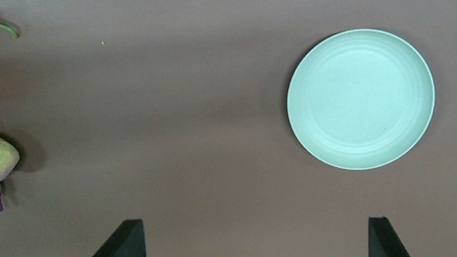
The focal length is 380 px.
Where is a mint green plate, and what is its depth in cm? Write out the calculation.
Location: (361, 90)
Edges: (287, 99), (433, 99)
Size in pixels = 433 - 287 = 146 px
True size ≈ 22.4 cm
Distance = focal length × true size / size in pixels = 380 × 22.4 / 146 = 58.3 cm
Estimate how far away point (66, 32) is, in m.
0.578
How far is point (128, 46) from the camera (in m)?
0.582
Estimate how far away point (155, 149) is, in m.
0.626
